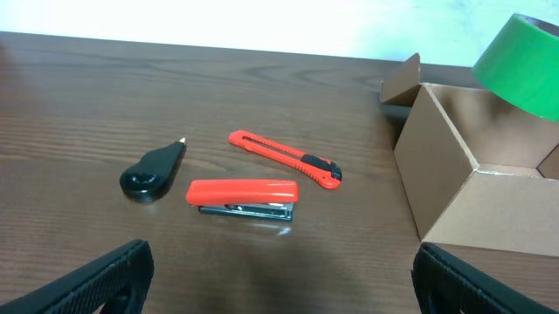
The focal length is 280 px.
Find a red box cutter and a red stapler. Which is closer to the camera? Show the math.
Red box cutter: at (319, 168), depth ≈ 31.9 cm
Red stapler: at (241, 197), depth ≈ 25.6 cm
Compare the depths: 25.6 < 31.9
Closer: red stapler
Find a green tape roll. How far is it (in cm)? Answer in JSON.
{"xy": [515, 70], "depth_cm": 22.5}
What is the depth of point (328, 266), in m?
0.247
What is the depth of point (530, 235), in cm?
25.7
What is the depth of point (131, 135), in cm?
35.7
